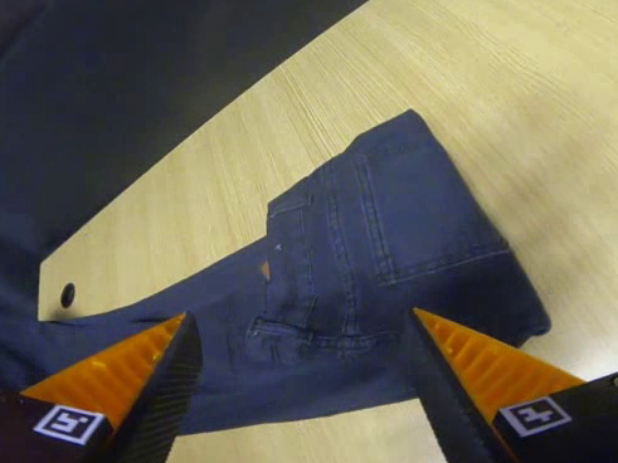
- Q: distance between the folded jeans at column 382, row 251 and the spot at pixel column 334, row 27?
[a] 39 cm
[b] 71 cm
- a
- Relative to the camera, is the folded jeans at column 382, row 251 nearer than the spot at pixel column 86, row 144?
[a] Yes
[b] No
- a
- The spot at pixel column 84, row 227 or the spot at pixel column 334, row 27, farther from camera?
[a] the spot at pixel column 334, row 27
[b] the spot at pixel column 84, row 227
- b
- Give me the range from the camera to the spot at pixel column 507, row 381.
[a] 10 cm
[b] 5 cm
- a
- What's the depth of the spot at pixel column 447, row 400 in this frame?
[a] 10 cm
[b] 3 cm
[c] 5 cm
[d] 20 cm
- a
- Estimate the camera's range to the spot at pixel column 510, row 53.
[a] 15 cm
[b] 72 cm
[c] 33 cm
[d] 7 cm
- c
